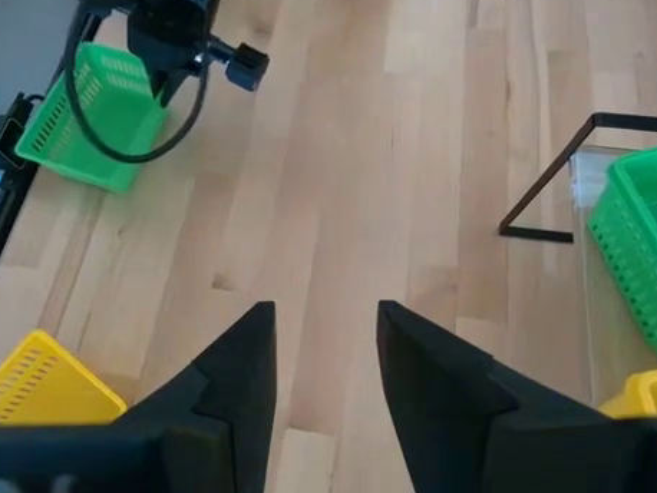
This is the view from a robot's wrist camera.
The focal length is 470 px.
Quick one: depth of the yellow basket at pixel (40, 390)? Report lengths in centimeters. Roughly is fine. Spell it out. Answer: Forty-three centimetres
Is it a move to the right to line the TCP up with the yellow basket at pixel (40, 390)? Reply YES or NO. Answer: NO
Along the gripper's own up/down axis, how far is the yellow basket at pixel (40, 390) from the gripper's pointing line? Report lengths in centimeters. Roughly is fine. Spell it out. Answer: Twenty-two centimetres down
